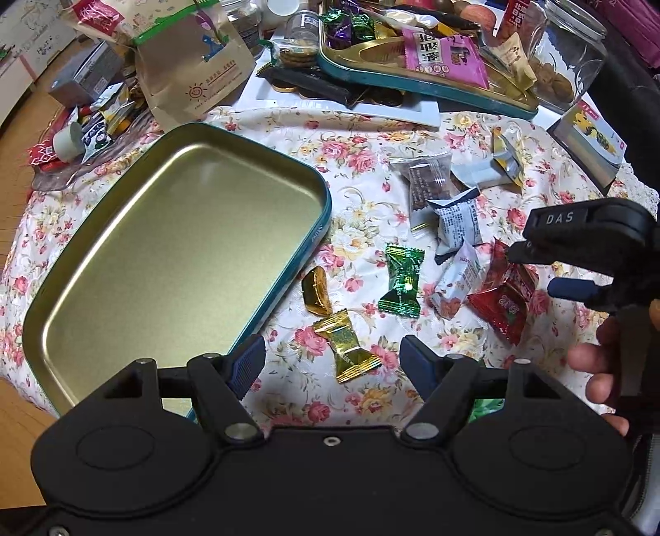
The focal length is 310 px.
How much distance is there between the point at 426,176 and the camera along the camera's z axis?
0.25 m

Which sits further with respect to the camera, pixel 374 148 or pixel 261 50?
pixel 261 50

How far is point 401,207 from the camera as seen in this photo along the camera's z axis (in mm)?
273

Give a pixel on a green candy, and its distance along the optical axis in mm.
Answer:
(401, 279), 233 mm

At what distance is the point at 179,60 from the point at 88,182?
0.565 feet

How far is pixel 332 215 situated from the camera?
267 millimetres

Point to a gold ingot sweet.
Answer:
[317,290]

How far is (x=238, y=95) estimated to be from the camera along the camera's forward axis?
31.5 centimetres

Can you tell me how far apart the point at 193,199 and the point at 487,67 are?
38.5 cm

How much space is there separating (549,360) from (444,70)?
1.051ft

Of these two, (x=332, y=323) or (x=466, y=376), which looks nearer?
(x=466, y=376)

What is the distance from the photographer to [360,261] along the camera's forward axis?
0.25 meters

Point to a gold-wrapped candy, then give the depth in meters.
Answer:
(347, 344), 0.214 meters

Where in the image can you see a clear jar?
[569,54]

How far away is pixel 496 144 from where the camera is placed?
28.4 centimetres

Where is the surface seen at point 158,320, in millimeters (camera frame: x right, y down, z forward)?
(-148, 44, 228)

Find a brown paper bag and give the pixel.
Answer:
(194, 70)

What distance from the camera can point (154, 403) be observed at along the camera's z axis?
64 mm

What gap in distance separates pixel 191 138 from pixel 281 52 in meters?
0.14

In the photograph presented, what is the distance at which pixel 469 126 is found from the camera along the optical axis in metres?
0.30

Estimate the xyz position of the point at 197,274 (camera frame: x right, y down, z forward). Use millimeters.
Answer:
(-116, 5, 244)

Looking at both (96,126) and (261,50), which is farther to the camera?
(261,50)
